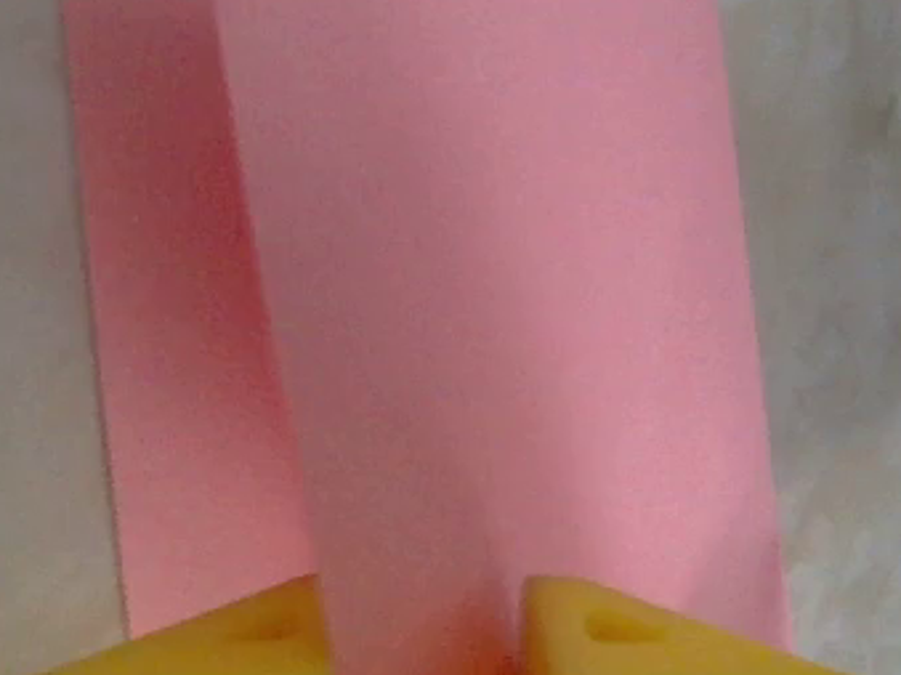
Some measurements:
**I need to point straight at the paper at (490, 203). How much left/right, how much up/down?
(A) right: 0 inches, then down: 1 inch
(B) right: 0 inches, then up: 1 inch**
B

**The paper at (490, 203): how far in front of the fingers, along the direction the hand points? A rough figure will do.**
1 inch

